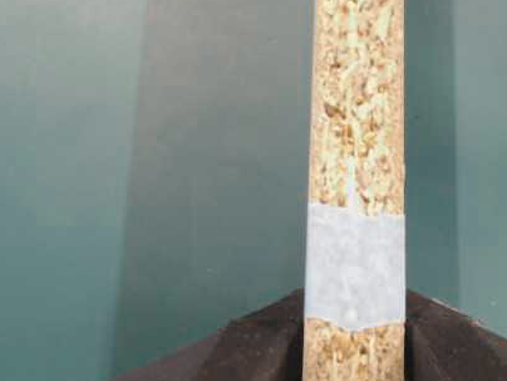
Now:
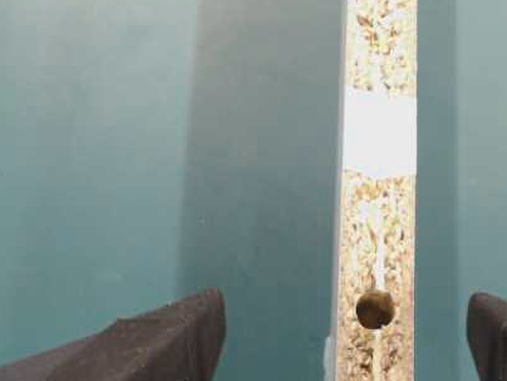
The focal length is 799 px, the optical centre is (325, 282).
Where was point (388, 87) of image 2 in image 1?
[366, 200]
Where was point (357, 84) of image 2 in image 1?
[325, 198]
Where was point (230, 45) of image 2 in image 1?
[177, 120]
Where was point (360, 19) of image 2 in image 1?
[329, 109]
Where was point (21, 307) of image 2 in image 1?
out of view
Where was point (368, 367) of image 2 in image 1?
out of view
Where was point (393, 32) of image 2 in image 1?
[373, 124]
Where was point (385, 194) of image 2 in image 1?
[364, 351]
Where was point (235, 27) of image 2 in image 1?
[183, 96]
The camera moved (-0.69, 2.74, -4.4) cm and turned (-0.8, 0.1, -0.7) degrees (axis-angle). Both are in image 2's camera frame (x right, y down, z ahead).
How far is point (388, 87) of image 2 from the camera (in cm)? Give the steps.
In image 1: (366, 200)
Lens distortion: small
Without the rotation = (366, 200) rotated by (0.8, -0.1, 0.7) degrees = (366, 189)
Parallax in y = 189 - 87 = 102 px
Pixels from centre = 189 - 282 = -93 px
Depth = (focal length * move down - pixels from centre * move ahead) / parallax = (799 * 2.74 - (-93) * (-4.4)) / 102 = (2189.26 - 409.2) / 102 = 1780.06 / 102 = 17.5 cm
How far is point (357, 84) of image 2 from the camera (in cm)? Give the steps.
In image 1: (325, 198)
Lens distortion: small
Without the rotation = (325, 198) rotated by (0.8, -0.1, 0.7) degrees = (325, 187)
Parallax in y = 187 - 84 = 103 px
Pixels from centre = 187 - 282 = -95 px
Depth = (focal length * move down - pixels from centre * move ahead) / parallax = (799 * 2.74 - (-95) * (-4.4)) / 103 = (2189.26 - 418) / 103 = 1771.26 / 103 = 17.2 cm
